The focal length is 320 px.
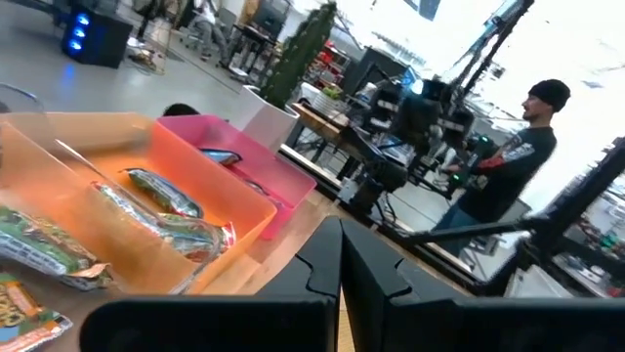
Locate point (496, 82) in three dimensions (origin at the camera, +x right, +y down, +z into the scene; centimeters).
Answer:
(215.3, -114.0, 371.9)

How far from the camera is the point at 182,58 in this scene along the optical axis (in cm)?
467.8

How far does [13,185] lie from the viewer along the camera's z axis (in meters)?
0.311

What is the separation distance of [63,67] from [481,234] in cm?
326.3

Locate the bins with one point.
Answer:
(283, 195)

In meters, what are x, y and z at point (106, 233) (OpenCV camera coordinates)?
(-0.196, 0.051, 0.295)

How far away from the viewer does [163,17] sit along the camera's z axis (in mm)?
4348

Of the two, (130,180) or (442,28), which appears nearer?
(130,180)

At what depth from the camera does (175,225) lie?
33.9 cm

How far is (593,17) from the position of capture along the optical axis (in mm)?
3322

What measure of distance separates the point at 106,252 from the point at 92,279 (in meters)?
0.042

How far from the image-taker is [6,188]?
0.307 meters

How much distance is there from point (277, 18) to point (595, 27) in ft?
12.118

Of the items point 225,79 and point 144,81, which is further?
point 225,79

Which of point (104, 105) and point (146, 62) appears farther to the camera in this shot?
point (146, 62)

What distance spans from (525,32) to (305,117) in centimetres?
321.9

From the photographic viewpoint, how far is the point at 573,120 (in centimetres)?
351.3

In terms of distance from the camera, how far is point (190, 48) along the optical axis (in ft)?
15.473
